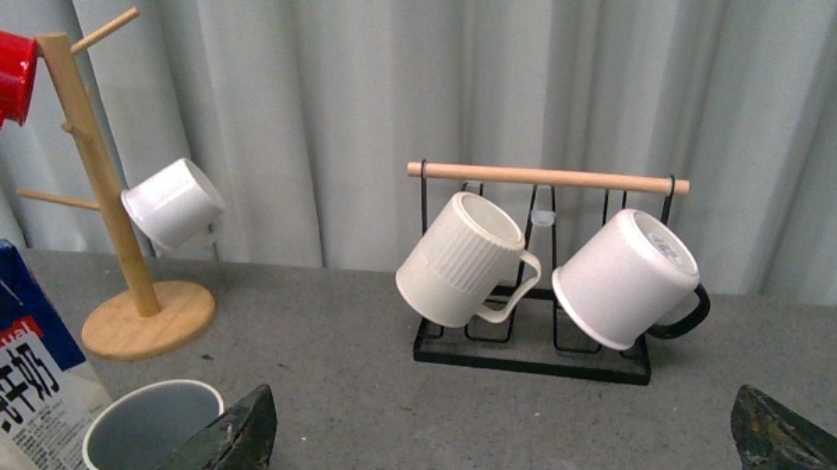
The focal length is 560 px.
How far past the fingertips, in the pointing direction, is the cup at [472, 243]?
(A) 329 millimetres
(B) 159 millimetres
(A)
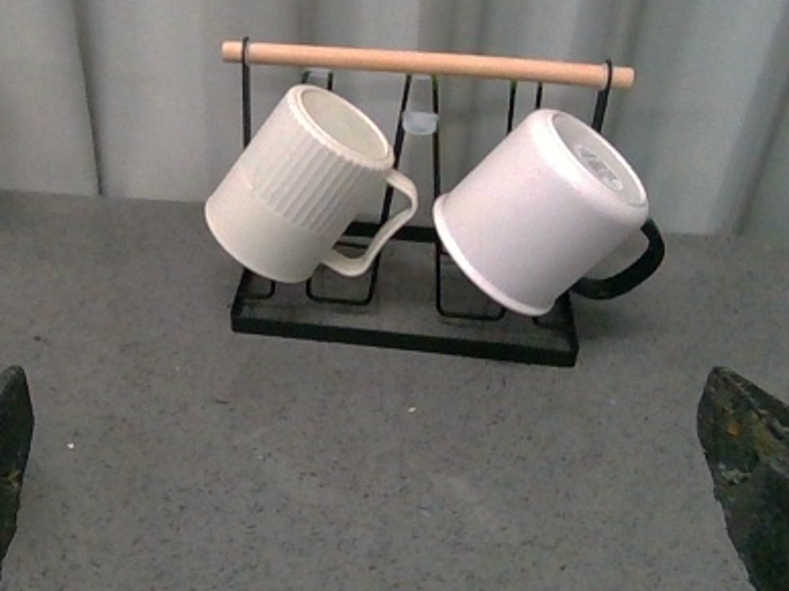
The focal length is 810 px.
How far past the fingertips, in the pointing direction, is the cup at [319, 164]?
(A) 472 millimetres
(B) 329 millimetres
(B)
